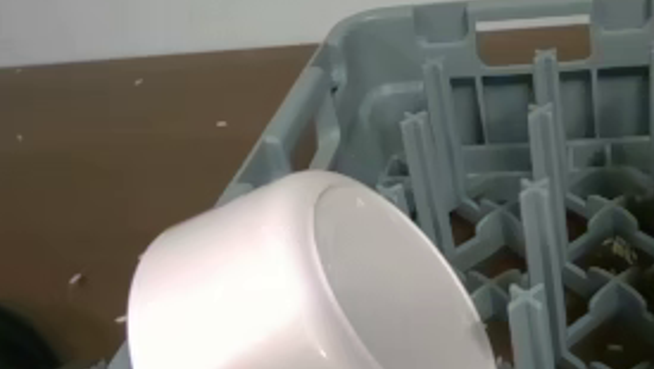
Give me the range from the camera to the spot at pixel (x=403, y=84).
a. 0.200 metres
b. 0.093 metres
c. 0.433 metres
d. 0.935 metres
c.
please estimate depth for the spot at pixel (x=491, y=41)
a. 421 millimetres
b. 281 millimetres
a.
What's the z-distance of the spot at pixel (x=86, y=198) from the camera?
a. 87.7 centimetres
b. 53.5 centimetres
b.
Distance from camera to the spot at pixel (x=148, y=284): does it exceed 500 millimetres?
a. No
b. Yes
a.
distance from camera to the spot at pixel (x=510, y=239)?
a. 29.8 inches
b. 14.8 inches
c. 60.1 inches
b.
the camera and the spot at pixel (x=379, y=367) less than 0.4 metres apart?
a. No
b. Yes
b.
